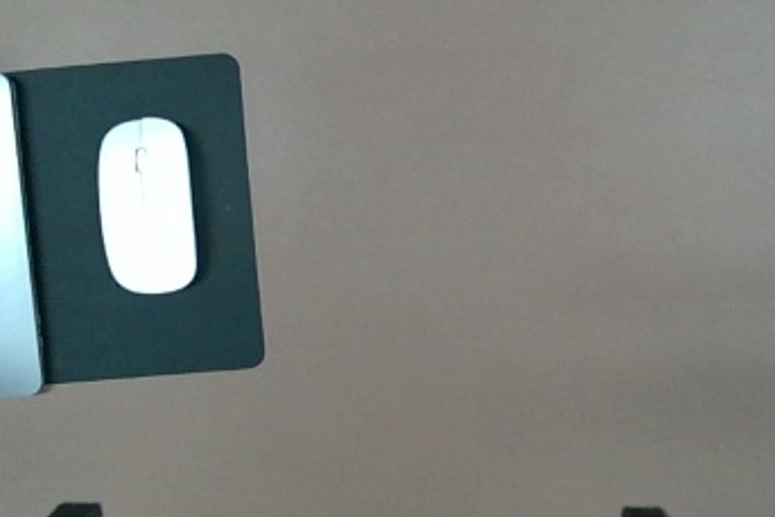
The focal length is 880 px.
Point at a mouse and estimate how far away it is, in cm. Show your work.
Pixel: (145, 188)
Endpoints: (138, 118), (153, 293)
Size in pixels = √((153 - 138)² + (293 - 118)²) = 176 px
True size ≈ 11.4 cm
Depth = focal length × true size / size in pixels = 880 × 11.4 / 176 = 57.0 cm
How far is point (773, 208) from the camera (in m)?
0.58
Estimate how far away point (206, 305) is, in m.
0.58
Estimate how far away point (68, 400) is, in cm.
58.3
